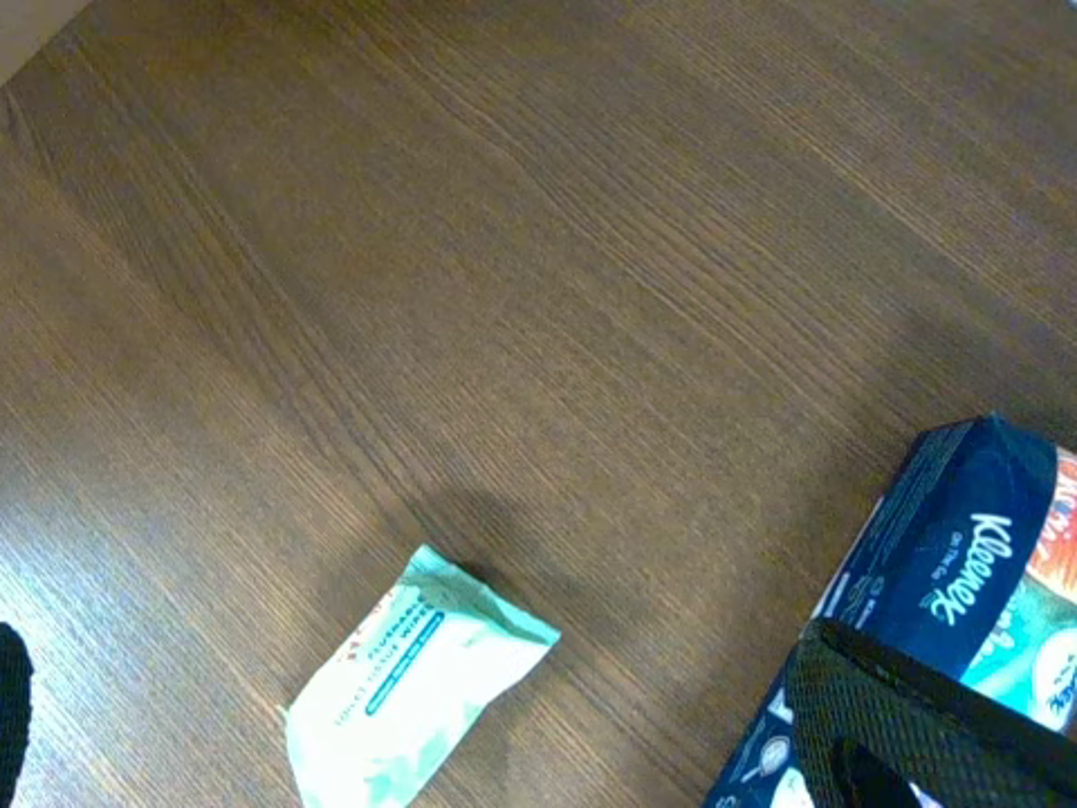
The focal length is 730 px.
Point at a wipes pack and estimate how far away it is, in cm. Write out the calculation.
Location: (443, 647)
Opposite edges: (343, 644), (458, 740)
Apparent size = sqrt((458 - 343)^2 + (740 - 644)^2) = 150 px
Physical size ≈ 6.1 cm
Distance from the camera = focal length * physical size / apparent size = 730 * 6.1 / 150 = 29.7 cm
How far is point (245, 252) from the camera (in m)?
0.38
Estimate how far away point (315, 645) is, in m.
0.34
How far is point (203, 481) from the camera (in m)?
0.36
